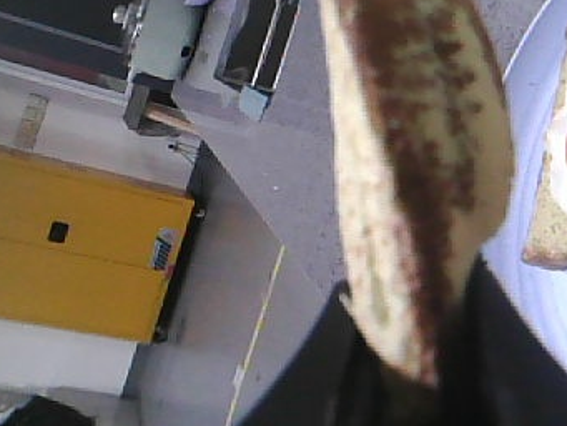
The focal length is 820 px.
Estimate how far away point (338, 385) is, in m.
0.08
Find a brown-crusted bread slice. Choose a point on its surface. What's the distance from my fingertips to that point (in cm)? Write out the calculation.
Where the fingertips would meet: at (423, 338), depth ≈ 11.7 cm
Brown-crusted bread slice: at (424, 157), depth ≈ 9.3 cm
Ahead = object depth - fingertip depth = 9.3 - 11.7 = -2.4 cm
Right of the fingertips ≈ 0.0 cm
Down from the fingertips ≈ -2.7 cm
Total distance = sqrt(ahead^2 + right^2 + down^2) = sqrt((-2.4)^2 + 0.0^2 + (-2.7)^2) = 3.6 cm
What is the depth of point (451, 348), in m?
0.09
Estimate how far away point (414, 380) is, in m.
0.09
